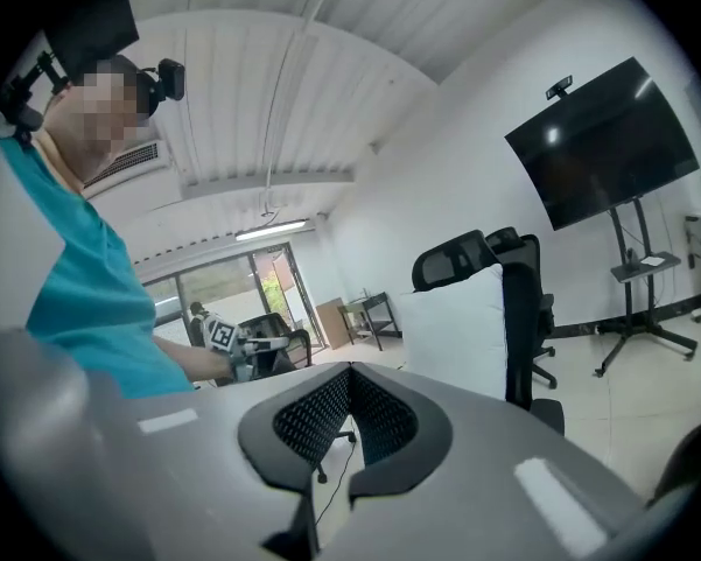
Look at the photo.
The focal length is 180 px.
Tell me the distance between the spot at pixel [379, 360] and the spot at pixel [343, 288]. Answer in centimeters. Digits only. 190.9
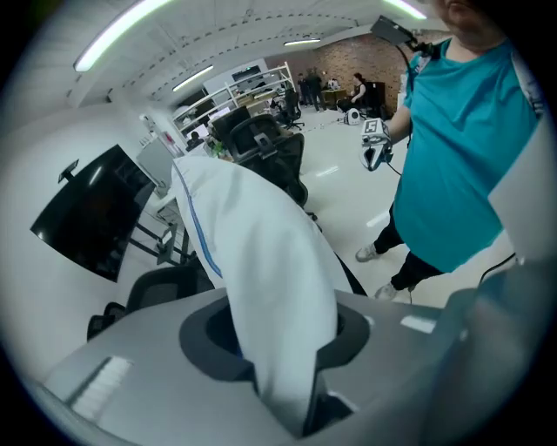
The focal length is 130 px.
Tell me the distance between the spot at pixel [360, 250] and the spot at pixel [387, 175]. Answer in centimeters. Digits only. 130.6
